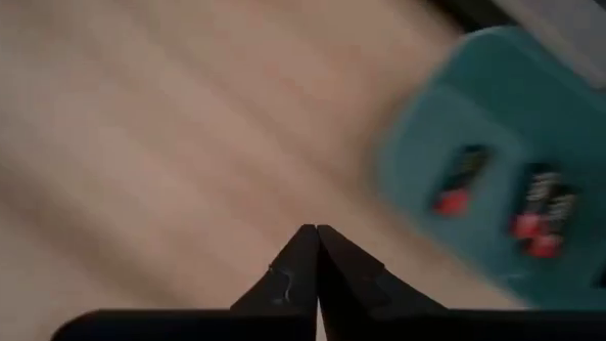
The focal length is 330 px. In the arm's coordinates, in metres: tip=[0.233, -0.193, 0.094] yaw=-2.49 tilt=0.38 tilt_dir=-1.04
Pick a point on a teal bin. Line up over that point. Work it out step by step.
Teal bin: at (502, 99)
Where the gripper would land: (291, 213)
Gap right in the image ≈ 0.129 m
Gap up in the image ≈ 0.072 m
Image right, in the arm's axes = (cos(yaw), sin(yaw)) = (cos(-2.49), sin(-2.49)) = (-0.795, -0.606)
Image up, in the arm's axes = (-sin(yaw), cos(yaw)) = (0.606, -0.795)
Move = gap right × image right + gap up × image up = 0.129 × (-0.795, -0.606) + 0.072 × (0.606, -0.795) = (-0.059, -0.135) m
Goal = tip + move = (0.233, -0.193) + (-0.059, -0.135) = (0.174, -0.328) m
Length of the move = √((-0.059)² + (-0.135)²) = 0.147 m
Lined up to begin with (within 0.02 m)? 0.147 ≥ 0.02, so no
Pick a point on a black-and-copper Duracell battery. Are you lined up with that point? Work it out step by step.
Black-and-copper Duracell battery: at (470, 160)
Where the gripper would land: (291, 213)
Gap right in the image ≈ 0.117 m
Gap up in the image ≈ 0.035 m
Image right, in the arm's axes = (cos(yaw), sin(yaw)) = (cos(-2.49), sin(-2.49)) = (-0.795, -0.606)
Image up, in the arm's axes = (-sin(yaw), cos(yaw)) = (0.606, -0.795)
Move = gap right × image right + gap up × image up = 0.117 × (-0.795, -0.606) + 0.035 × (0.606, -0.795) = (-0.072, -0.099) m
Goal = tip + move = (0.233, -0.193) + (-0.072, -0.099) = (0.161, -0.292) m
Length of the move = √((-0.072)² + (-0.099)²) = 0.122 m
Lined up (within 0.02 m)? 0.122 ≥ 0.02, so no
